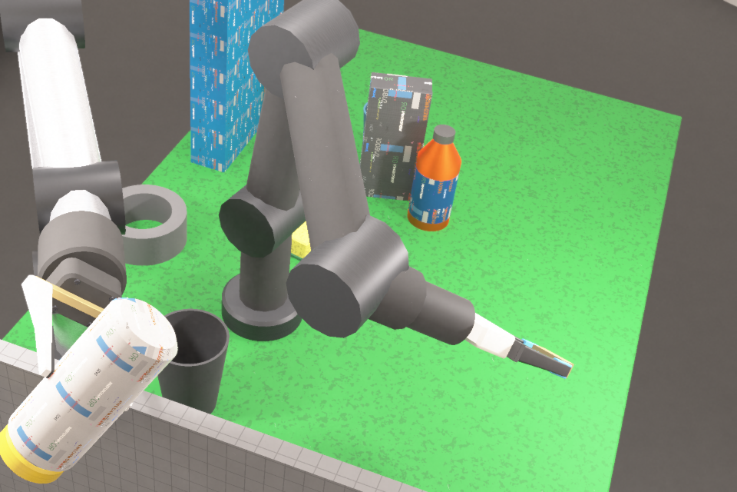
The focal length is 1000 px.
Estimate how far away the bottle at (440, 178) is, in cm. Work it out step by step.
True size ≈ 6.1 cm
Edge pixels: (414, 173), (457, 182)
Apparent size = √((457 - 414)² + (182 - 173)²) = 44 px
Depth = focal length · true size / apparent size = 1000 · 6.1 / 44 = 138.6 cm
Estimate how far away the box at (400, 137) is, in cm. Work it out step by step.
True size ≈ 8.6 cm
Edge pixels: (364, 133), (423, 140)
Apparent size = √((423 - 364)² + (140 - 133)²) = 59 px
Depth = focal length · true size / apparent size = 1000 · 8.6 / 59 = 145.8 cm
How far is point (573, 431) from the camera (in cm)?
121.3
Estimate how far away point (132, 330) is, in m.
0.710
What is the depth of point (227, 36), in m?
1.367
